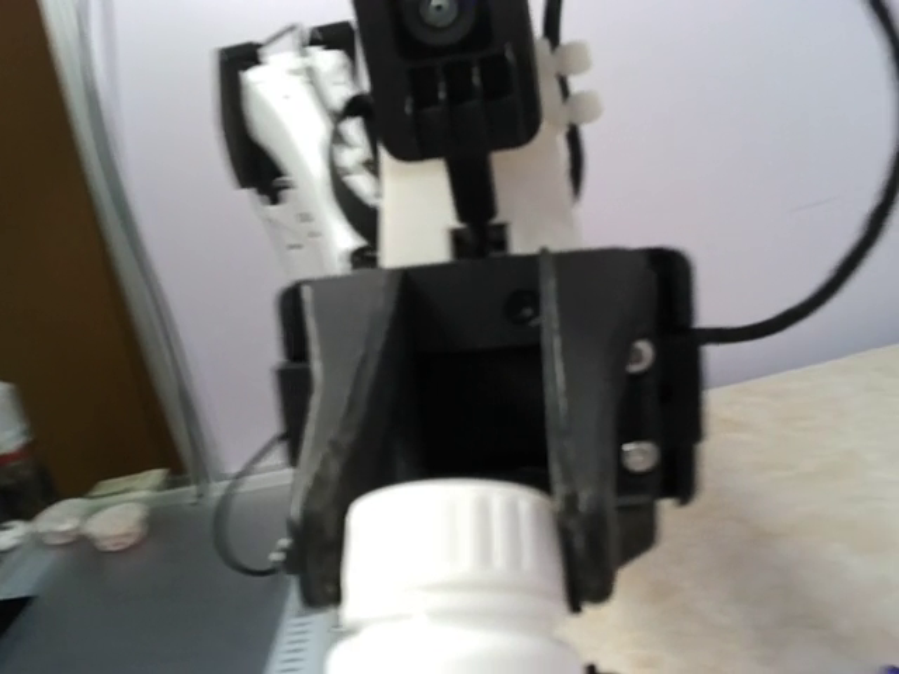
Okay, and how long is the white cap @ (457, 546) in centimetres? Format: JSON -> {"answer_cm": 2.6}
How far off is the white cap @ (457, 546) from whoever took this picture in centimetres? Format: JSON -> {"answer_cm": 7.7}
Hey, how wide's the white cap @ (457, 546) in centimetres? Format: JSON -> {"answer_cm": 1.5}
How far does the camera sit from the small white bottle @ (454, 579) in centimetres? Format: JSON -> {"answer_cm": 7.5}
